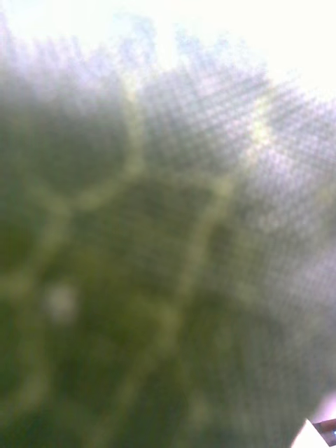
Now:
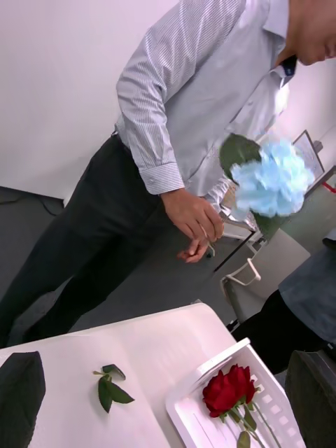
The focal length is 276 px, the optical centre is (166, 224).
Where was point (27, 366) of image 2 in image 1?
on the gripper
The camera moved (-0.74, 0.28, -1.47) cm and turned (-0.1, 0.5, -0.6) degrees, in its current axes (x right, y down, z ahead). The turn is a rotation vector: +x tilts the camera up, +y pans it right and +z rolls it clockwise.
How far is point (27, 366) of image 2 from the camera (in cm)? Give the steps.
Same point in image 1: it moves with the camera, so can't triangulate
Estimated depth ≈ 8.9 cm
